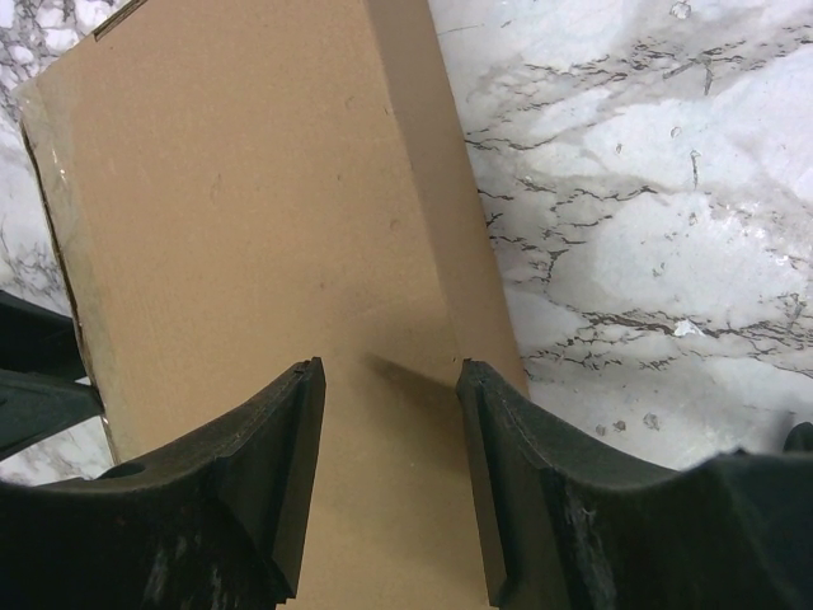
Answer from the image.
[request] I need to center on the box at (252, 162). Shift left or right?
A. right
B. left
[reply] B
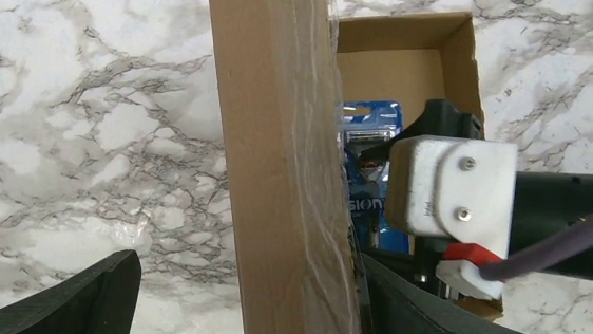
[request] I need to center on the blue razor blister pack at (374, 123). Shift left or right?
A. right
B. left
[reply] A
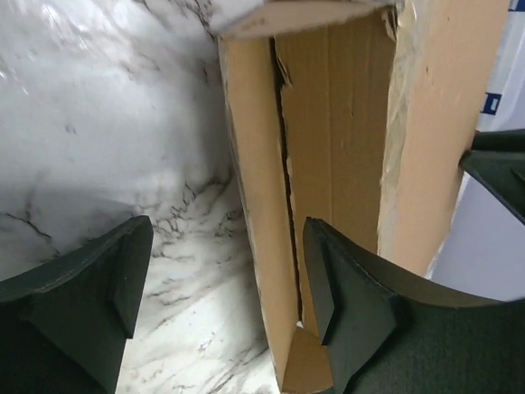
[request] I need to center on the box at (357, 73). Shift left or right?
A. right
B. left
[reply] A
